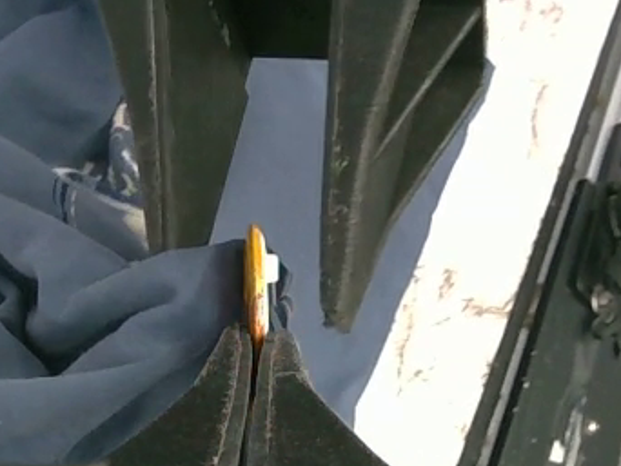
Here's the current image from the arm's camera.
Using depth, how far is pixel column 226, row 126 from pixel column 331, row 376?
213 mm
Which is farther from the spot the photo was taken from, pixel column 180, row 24 or pixel column 331, row 376?
pixel column 331, row 376
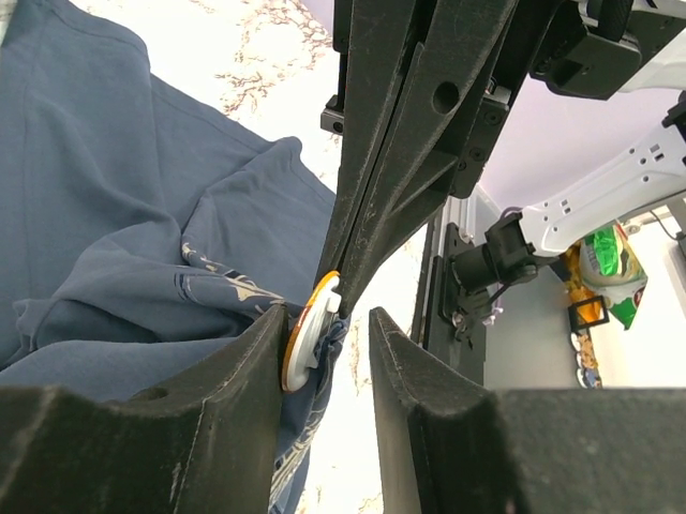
Using depth, how far is pixel column 516, row 191 from pixel column 372, row 135?
822 mm
Which is farther from the spot the photo was taken from, pixel column 327, row 146 or pixel column 219, row 377?
pixel column 327, row 146
